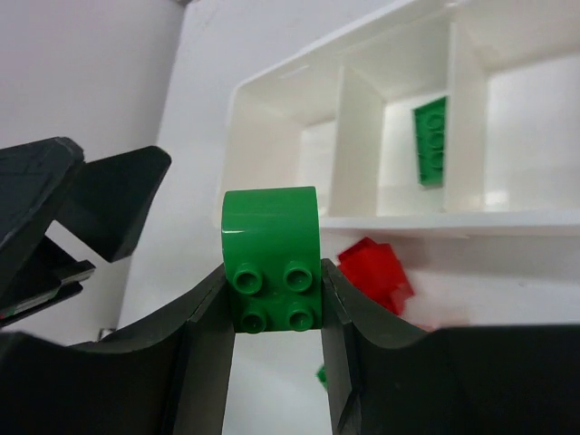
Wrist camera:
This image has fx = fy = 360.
(1) Looking at the gripper camera image, is the green lego at column 270, row 239 wider than 5 centimeters?
Solution: nope
(2) hey, quick one: if someone slid the white three-compartment tray at column 323, row 121 over to the green lego at column 270, row 239, would it be getting closer to the camera or farther from it?
Solution: closer
(3) Moving the green lego at column 270, row 239 toward the white three-compartment tray at column 323, row 121: up or down, as seen in the picture?
Solution: up
